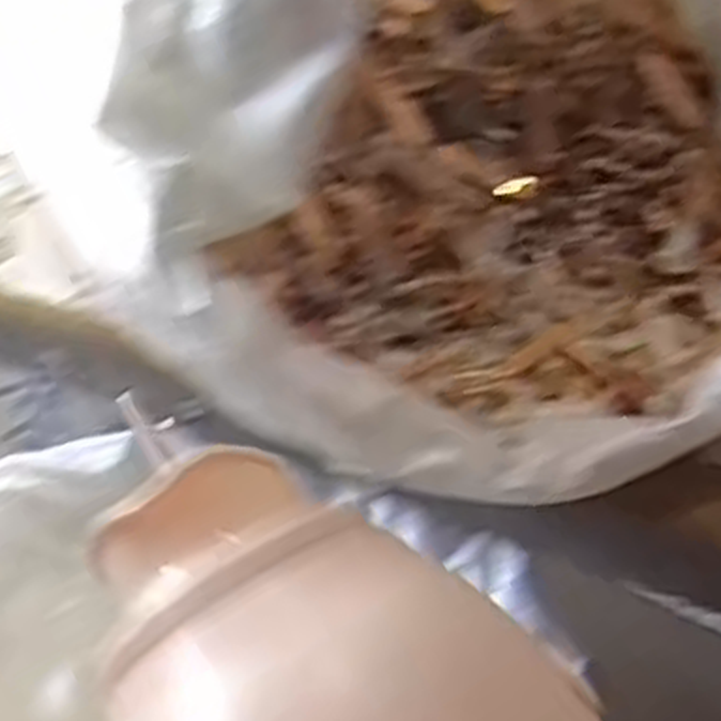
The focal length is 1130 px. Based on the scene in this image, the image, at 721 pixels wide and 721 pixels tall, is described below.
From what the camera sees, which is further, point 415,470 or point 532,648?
point 415,470

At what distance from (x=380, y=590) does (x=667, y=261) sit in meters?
0.39

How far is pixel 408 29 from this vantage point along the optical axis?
0.69 m

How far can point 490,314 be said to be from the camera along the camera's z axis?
61.2cm

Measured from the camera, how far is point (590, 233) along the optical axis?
2.107 ft

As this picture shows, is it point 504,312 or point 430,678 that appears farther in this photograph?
point 504,312

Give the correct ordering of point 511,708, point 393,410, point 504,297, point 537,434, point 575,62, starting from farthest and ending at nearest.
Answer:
point 575,62, point 504,297, point 537,434, point 393,410, point 511,708

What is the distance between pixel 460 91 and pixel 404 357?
18.6cm

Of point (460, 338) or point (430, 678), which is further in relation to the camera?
point (460, 338)

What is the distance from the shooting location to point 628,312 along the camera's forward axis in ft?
2.03

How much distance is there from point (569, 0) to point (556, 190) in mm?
114

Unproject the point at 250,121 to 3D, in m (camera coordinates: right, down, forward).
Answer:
(-0.050, -0.107, 0.519)

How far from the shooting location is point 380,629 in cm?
29.2

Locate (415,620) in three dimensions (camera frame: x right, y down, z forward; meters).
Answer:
(0.014, 0.069, 0.297)

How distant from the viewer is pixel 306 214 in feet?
2.01

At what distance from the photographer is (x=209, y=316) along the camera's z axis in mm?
465

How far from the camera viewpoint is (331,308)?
0.58m

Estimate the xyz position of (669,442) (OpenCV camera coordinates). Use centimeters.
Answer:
(13.6, 3.7, 51.5)

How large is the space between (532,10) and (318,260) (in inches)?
8.35

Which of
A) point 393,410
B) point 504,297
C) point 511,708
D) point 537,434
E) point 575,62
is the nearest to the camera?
point 511,708

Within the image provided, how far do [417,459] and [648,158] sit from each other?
0.27 metres

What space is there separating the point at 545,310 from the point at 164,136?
226 millimetres

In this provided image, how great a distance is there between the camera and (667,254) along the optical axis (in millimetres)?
650
